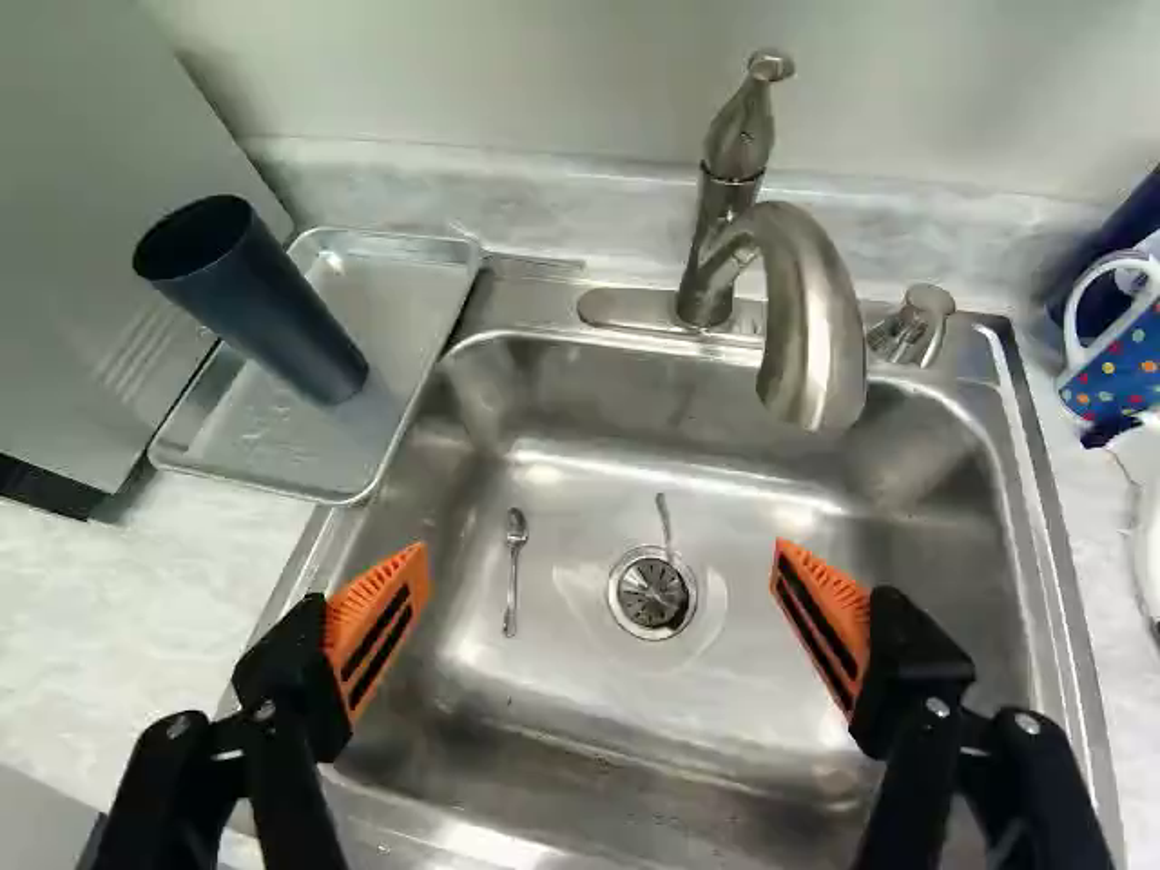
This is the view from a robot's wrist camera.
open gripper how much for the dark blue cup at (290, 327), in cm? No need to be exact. 8 centimeters.
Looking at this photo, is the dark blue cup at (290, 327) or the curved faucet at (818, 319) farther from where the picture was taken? The dark blue cup.
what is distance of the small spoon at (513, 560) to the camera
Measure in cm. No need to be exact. 57 centimeters.
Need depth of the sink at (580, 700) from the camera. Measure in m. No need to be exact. 0.50 meters.
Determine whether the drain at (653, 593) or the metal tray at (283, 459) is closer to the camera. The metal tray.
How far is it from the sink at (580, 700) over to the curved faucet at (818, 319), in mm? 471 millimeters.
